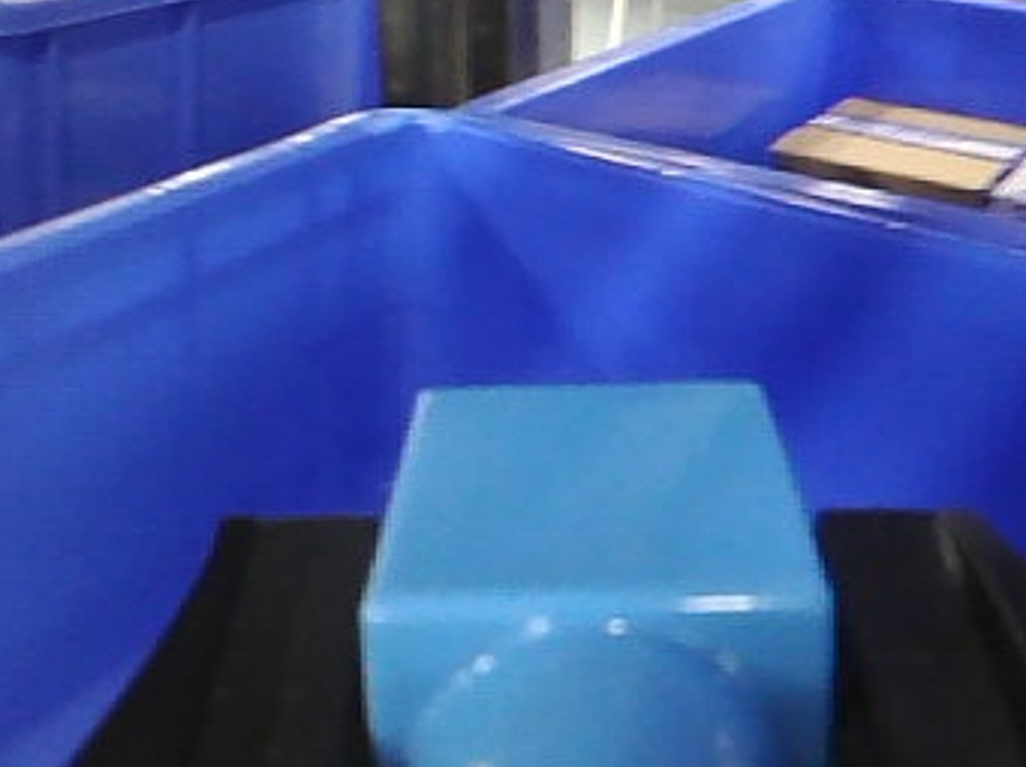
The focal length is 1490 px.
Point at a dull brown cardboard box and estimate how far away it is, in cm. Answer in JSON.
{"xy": [880, 145], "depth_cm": 87.7}
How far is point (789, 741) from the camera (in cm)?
9.2
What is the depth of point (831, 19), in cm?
93.8
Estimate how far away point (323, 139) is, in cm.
52.5
